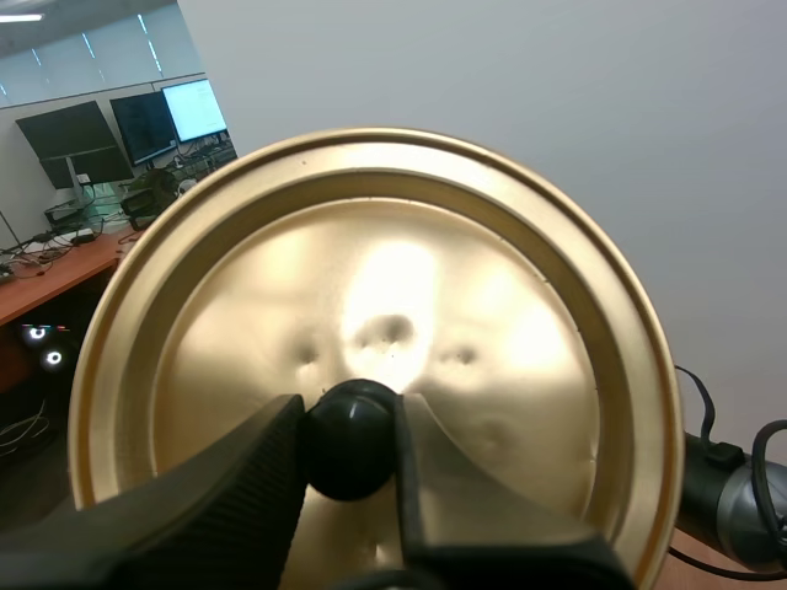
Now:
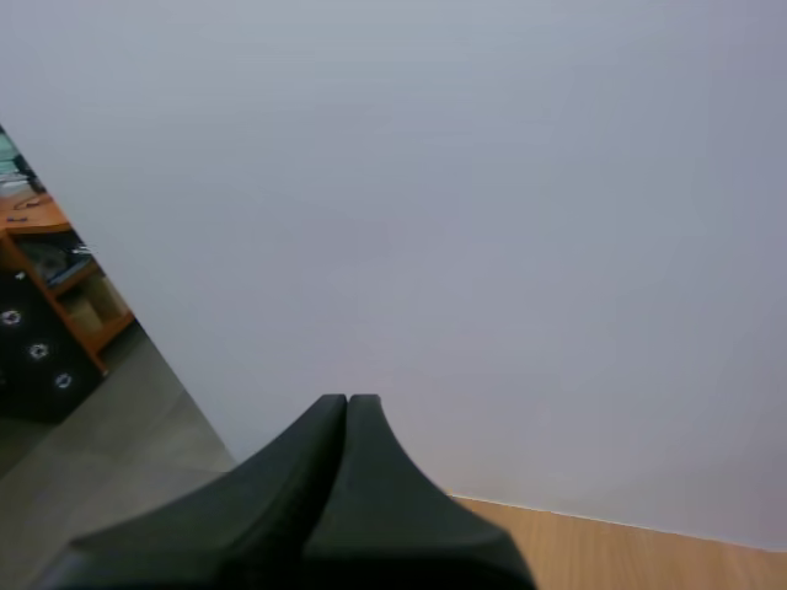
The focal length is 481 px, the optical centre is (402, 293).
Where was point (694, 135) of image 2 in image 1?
[643, 176]
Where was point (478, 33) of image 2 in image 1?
[529, 125]
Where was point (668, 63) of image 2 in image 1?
[626, 140]
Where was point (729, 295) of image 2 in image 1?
[674, 267]
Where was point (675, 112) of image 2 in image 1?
[632, 164]
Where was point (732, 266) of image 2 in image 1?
[673, 249]
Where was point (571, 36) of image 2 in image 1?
[576, 127]
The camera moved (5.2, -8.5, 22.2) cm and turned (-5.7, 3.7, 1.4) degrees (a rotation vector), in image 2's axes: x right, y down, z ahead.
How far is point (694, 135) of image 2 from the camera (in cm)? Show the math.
Same point in image 1: (643, 176)
Lens distortion: small
Corrected for the turn = (643, 176) rotated by (5.7, -3.7, -1.4) degrees = (608, 123)
Shift in x = 608 - 694 = -86 px
Pixels from centre = 608 - 402 = 206 px
Depth = (focal length · move right - pixels from centre · move ahead) / shift = (481 · 5.2 - 206 · 22.2) / (-86) = (2501.2 - 4573.2) / (-86) = -2072 / (-86) = 24.1 cm
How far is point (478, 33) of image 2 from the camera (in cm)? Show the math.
Same point in image 1: (529, 125)
Lens distortion: small
Corrected for the turn = (529, 125) rotated by (5.7, -3.7, -1.4) degrees = (496, 69)
Shift in y = 69 - 33 = 36 px
Pixels from centre = 69 - 293 = -224 px
Depth = (focal length · move down - pixels from centre · move ahead) / shift = (481 · (-8.5) - (-224) · 22.2) / 36 = (-4088.5 - (-4972.8)) / 36 = 884.3 / 36 = 24.6 cm
